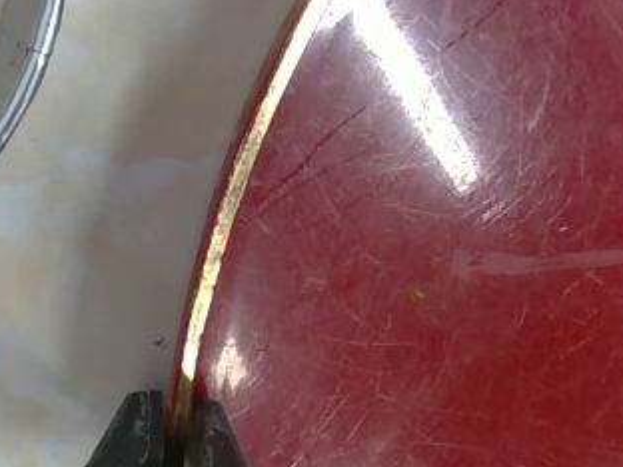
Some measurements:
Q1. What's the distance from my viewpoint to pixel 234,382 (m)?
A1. 0.14 metres, roughly.

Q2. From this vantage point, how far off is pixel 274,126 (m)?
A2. Around 0.14 metres.

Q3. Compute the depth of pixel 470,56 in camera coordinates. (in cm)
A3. Roughly 15 centimetres.

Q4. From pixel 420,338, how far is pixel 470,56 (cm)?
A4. That's roughly 5 centimetres.

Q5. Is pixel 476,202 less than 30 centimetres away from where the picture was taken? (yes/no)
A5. yes

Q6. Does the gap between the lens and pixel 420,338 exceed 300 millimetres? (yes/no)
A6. no

